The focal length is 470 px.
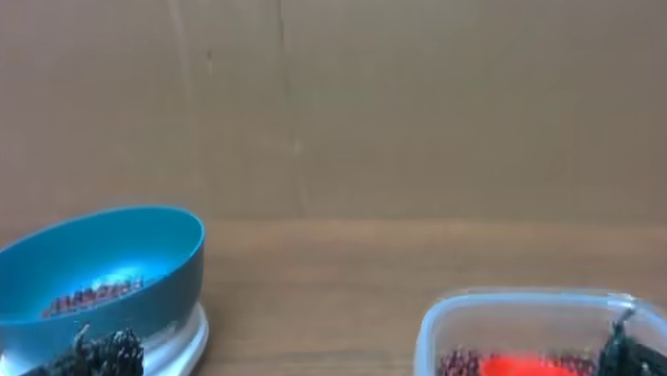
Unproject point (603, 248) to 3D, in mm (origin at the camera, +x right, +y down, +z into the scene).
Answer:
(302, 68, 501)

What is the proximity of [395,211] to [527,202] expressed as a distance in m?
0.169

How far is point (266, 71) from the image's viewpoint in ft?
1.930

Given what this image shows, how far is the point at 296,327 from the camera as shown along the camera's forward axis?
0.435 m

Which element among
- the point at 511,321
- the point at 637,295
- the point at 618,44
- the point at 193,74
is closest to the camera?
the point at 511,321

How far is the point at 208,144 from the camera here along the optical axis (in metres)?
0.645

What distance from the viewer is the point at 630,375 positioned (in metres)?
0.080

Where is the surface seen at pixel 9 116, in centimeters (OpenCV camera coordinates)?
(-45.6, -10.1, 69.9)

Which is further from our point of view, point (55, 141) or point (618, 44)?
point (55, 141)

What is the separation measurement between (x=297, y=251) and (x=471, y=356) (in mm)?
283

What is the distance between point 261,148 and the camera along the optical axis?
0.631 metres

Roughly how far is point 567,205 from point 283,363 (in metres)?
0.396

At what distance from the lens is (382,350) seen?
0.393 m

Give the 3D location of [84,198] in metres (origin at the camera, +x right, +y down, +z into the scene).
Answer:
(-0.366, 0.015, 0.726)

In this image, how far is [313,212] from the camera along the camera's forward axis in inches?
25.61

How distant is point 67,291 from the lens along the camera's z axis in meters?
0.433

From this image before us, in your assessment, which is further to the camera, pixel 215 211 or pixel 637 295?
pixel 215 211

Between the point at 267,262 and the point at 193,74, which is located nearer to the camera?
the point at 267,262

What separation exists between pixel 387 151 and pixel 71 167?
46.1 centimetres

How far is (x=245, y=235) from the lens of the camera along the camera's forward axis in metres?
0.620

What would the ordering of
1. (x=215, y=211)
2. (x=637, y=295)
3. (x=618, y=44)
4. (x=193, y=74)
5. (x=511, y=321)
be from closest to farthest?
1. (x=511, y=321)
2. (x=637, y=295)
3. (x=618, y=44)
4. (x=193, y=74)
5. (x=215, y=211)

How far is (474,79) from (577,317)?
31.2 cm

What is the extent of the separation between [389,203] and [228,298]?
24.1 centimetres
